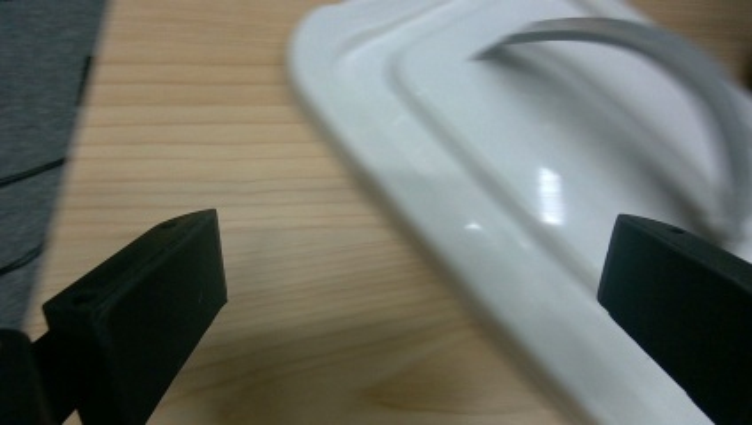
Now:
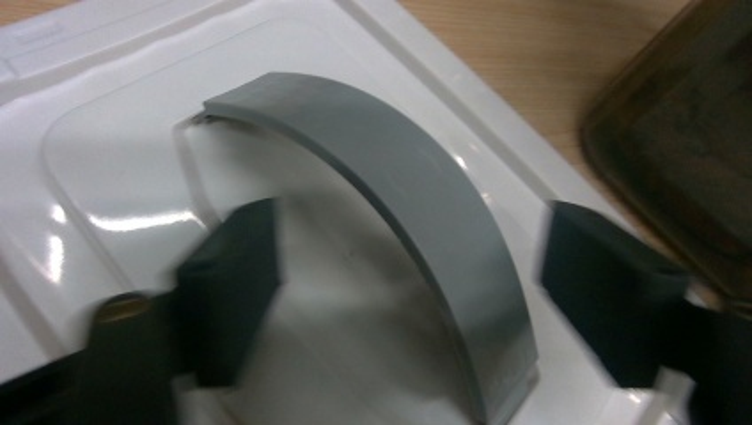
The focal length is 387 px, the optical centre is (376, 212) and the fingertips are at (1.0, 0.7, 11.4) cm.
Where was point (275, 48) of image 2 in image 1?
[514, 11]
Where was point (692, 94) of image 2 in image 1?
out of view
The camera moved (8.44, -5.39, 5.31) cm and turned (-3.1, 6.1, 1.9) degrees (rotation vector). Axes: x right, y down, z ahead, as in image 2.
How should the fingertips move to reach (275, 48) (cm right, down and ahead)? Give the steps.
Match in image 1: (514, 11)
Lens distortion: small
With the camera's turn undone = (514, 11) rotated by (3.1, -6.1, -1.9) degrees = (465, -13)
Disparity in x = 465 - 275 = 190 px
Pixels from centre = 465 - 376 = 89 px
Depth = (focal length · move right - pixels from centre · move ahead) / disparity = (387 · 8.44 - 89 · 5.31) / 190 = (3266.28 - 472.59) / 190 = 2793.69 / 190 = 14.7 cm
Right of the camera = (x - centre x) · depth / focal length = (275 - 376) · 14.7 / 387 = -3.8 cm
Down from the camera = (y - centre y) · depth / focal length = (48 - 212) · 14.7 / 387 = -6.2 cm
Offset = (right, down, depth) - fingertips = (-3.8, -6.2, 14.7) - (1.0, 0.7, 11.4) = (-4.8, -6.9, 3.3) cm
Would the fingertips close on that exact spot? no
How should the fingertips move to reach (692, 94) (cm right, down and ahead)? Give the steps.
Match in image 1: out of view, so can't triangulate
Depth by eye ≈ 12.4 cm
Right of the camera ≈ 10.3 cm
Down from the camera ≈ -3.8 cm
Offset = (right, down, depth) - fingertips = (10.3, -3.8, 12.4) - (1.0, 0.7, 11.4) = (9.3, -4.5, 1.0) cm
Would the fingertips close on that exact spot? no
